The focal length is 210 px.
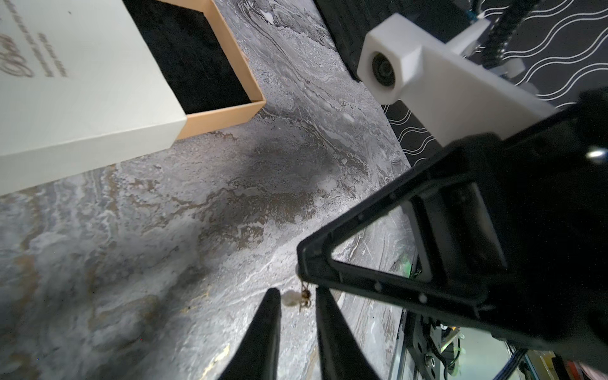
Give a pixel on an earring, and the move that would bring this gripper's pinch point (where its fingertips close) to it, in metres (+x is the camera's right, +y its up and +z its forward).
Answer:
[291,299], offset (-0.007, -0.035, 0.067)

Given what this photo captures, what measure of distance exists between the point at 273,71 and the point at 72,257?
0.737ft

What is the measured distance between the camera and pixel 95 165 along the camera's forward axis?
10.4 centimetres

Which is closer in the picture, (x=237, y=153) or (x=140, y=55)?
(x=140, y=55)

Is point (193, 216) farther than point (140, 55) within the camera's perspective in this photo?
Yes

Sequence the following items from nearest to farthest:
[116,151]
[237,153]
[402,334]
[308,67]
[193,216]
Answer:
1. [116,151]
2. [193,216]
3. [237,153]
4. [402,334]
5. [308,67]

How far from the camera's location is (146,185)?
121 millimetres

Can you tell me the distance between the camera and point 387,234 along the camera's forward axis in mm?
316

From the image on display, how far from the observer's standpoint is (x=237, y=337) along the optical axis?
129 millimetres

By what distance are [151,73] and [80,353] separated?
0.118 m

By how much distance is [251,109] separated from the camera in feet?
0.529

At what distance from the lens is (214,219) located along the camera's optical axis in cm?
14.2

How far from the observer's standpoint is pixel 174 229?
123 millimetres

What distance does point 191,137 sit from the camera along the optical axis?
0.489 ft

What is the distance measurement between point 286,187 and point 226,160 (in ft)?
0.196

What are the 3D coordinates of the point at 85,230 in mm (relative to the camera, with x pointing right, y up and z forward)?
(-99, -22, 98)

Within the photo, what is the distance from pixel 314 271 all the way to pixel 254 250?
72 millimetres

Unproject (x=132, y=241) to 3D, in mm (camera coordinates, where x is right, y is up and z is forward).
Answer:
(-85, -30, 108)
